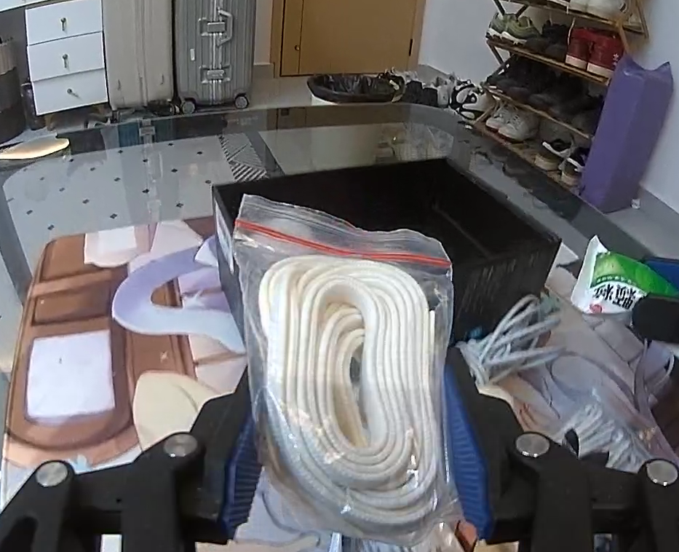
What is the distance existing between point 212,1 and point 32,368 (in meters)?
1.76

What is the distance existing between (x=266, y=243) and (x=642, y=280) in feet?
0.51

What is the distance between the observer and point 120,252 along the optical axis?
314mm

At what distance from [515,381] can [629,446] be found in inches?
3.24

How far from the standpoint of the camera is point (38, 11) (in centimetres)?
124.9

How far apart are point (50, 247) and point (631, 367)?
44.5 cm

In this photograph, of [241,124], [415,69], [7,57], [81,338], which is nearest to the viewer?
[81,338]

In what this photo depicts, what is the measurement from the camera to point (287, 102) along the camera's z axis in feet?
6.44

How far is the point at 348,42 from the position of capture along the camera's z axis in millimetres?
2352

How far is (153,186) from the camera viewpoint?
0.41m

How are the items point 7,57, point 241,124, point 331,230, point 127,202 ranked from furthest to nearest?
point 7,57, point 241,124, point 127,202, point 331,230

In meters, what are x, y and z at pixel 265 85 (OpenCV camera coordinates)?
(-0.394, -0.991, 2.176)

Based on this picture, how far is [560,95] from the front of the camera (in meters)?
1.50

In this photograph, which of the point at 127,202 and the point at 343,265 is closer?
the point at 343,265

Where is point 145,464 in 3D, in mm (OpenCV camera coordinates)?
(-36, 35, 72)

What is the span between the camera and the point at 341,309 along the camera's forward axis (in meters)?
0.12

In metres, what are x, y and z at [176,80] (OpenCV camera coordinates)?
(-0.722, -0.838, 1.727)

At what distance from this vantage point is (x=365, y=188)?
0.30 metres

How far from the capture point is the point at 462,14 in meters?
2.10

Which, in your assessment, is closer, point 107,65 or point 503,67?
point 107,65

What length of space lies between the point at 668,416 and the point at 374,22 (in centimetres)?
261.8

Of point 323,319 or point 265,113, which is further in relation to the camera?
point 265,113

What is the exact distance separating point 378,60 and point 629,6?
165.2cm
